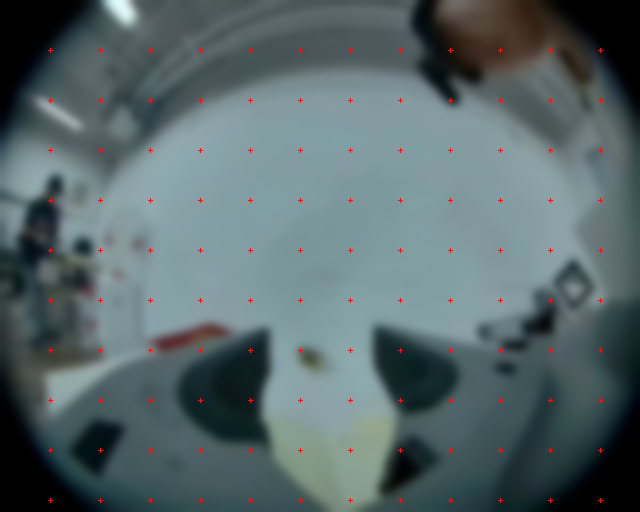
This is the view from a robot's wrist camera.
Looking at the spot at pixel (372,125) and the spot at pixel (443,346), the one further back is the spot at pixel (372,125).
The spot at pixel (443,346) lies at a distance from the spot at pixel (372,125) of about 31.3 inches.
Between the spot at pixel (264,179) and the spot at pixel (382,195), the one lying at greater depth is the spot at pixel (264,179).
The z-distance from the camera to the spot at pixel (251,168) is 22.6 inches.
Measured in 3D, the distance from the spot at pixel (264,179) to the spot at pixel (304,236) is 12.1 inches.
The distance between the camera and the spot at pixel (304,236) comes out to 19.7 inches.
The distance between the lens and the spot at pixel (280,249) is 19.9 inches.
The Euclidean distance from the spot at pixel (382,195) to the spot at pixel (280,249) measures 15.7 inches.
